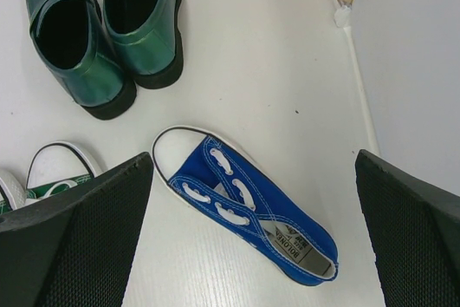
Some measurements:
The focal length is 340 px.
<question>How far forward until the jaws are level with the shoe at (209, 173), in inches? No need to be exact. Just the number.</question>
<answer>5</answer>
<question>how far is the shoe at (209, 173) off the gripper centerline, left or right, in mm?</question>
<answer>50 left</answer>
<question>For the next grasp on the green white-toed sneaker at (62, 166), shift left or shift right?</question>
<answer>left</answer>
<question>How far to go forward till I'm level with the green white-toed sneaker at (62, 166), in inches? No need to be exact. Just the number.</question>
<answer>5</answer>
